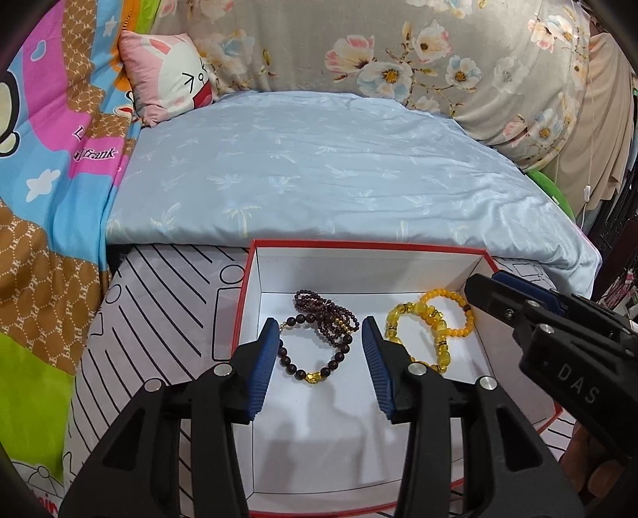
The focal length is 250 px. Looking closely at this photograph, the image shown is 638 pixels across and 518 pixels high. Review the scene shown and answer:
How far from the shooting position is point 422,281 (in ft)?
0.768

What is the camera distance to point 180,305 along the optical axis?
20.1cm

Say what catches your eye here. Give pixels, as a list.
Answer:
- dark bead bracelets (319,339)
- red-rimmed box (255,319)

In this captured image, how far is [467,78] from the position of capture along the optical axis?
0.672m

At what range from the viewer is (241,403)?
64 millimetres

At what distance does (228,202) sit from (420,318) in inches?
9.46

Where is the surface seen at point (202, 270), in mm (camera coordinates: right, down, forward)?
(-120, 12, 234)

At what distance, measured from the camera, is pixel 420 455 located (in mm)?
40

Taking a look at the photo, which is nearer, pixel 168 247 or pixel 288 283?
pixel 288 283

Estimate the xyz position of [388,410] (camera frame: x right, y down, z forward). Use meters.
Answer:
(0.022, 0.048, 0.065)

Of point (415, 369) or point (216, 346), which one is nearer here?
point (415, 369)

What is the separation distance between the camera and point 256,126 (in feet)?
1.570

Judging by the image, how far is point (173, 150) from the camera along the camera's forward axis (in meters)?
0.365

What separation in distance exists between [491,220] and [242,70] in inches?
36.88

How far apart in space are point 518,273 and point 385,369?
355 mm

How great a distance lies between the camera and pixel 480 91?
697 mm

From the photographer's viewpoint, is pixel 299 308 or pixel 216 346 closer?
pixel 216 346

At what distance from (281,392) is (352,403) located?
0.054 metres
